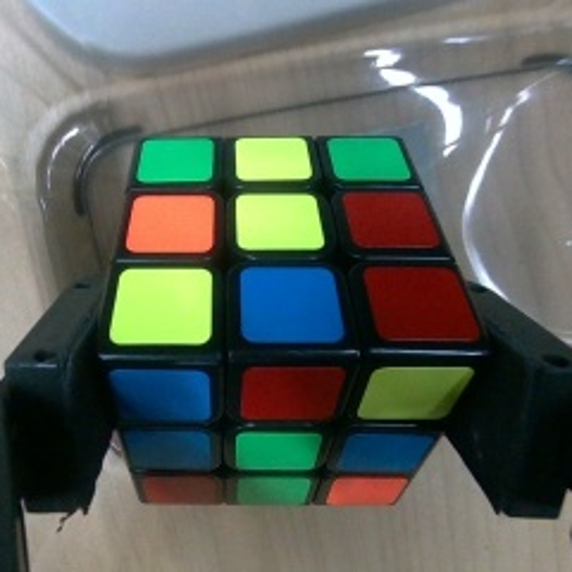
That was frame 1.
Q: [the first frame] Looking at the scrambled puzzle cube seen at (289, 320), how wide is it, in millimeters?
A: 56 mm
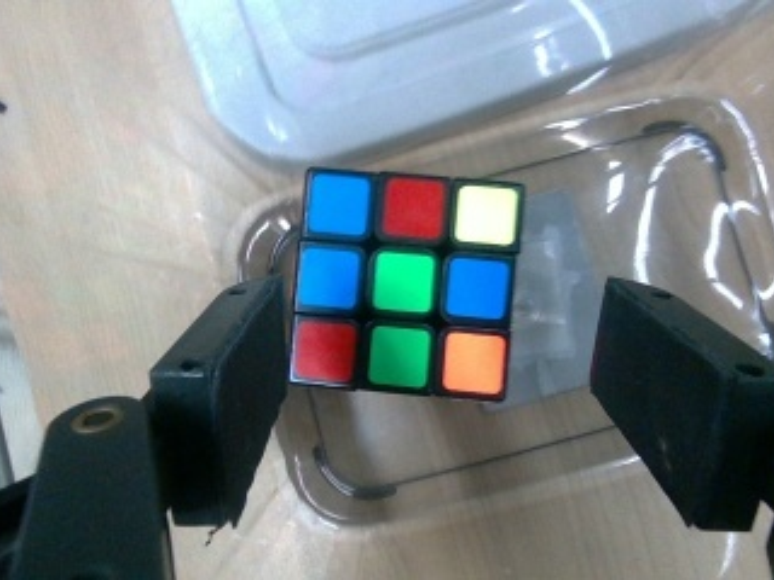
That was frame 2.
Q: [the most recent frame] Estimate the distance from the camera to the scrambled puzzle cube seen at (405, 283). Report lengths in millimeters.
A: 133 mm
